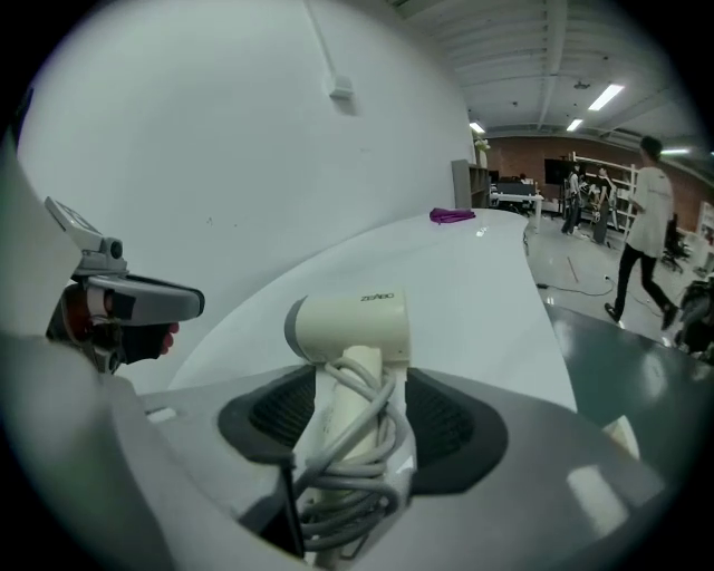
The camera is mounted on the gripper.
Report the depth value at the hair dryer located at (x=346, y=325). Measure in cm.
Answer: 13.8 cm
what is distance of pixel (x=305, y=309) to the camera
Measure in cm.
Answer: 15.8 cm
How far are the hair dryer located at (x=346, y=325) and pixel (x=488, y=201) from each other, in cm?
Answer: 223.6 cm
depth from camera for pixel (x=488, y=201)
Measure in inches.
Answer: 59.4 in
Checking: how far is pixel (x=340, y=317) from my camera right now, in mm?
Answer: 141 mm
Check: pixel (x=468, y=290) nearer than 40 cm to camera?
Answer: yes
